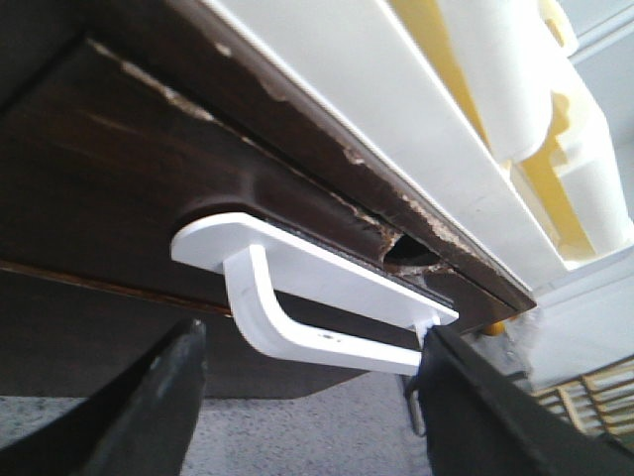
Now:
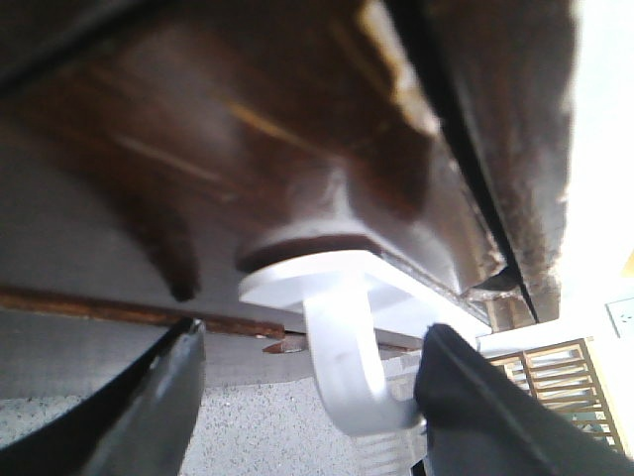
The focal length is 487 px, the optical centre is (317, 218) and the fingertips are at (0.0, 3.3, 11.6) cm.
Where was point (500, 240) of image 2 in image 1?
[350, 201]
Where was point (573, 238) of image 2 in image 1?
[427, 198]
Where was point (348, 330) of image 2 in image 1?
[249, 273]
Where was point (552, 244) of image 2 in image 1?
[401, 204]
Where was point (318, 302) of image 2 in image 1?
[232, 261]
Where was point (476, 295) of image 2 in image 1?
[406, 269]
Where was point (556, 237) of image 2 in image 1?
[395, 196]
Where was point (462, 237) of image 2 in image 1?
[313, 200]
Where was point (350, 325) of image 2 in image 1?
[250, 269]
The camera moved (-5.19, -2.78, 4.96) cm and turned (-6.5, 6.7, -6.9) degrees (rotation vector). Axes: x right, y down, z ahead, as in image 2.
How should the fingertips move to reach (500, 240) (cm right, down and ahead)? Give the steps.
Same point in image 1: (350, 201)
Lens distortion: small
Corrected for the turn = (350, 201) rotated by (6.5, -6.7, 6.9) degrees = (298, 146)
Shift in x = 298 - 500 = -202 px
Pixels from centre = 298 - 317 = -19 px
Depth = (focal length * move right - pixels from centre * move ahead) / shift = (487 * (-5.19) - (-19) * 4.96) / (-202) = (-2527.53 - (-94.24)) / (-202) = -2433.29 / (-202) = 12.0 cm
Right of the camera = (x - centre x) * depth / focal length = (500 - 317) * 12.0 / 487 = 4.5 cm
Down from the camera = (y - centre y) * depth / focal length = (240 - 218) * 12.0 / 487 = 0.5 cm
From the fingertips = (right, down, depth) - fingertips = (4.5, 0.5, 12.0) - (0.0, 3.3, 11.6) = (4.5, -2.8, 0.4) cm
If I closed now, would that point be between the fingertips? no
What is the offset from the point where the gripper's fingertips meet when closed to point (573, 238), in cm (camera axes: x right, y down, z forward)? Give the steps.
Same point in image 1: (427, 198)
Lens distortion: small
Corrected for the turn = (427, 198) rotated by (6.5, -6.7, 6.9) degrees = (374, 153)
Shift in x = 374 - 573 = -199 px
Pixels from centre = 374 - 317 = 57 px
Depth = (focal length * move right - pixels from centre * move ahead) / shift = (487 * (-5.19) - 57 * 4.96) / (-199) = (-2527.53 - 282.72) / (-199) = -2810.25 / (-199) = 14.1 cm
Right of the camera = (x - centre x) * depth / focal length = (573 - 317) * 14.1 / 487 = 7.4 cm
Down from the camera = (y - centre y) * depth / focal length = (238 - 218) * 14.1 / 487 = 0.6 cm
From the fingertips = (right, down, depth) - fingertips = (7.4, 0.6, 14.1) - (0.0, 3.3, 11.6) = (7.4, -2.7, 2.5) cm
If I closed now, would that point be between the fingertips? no
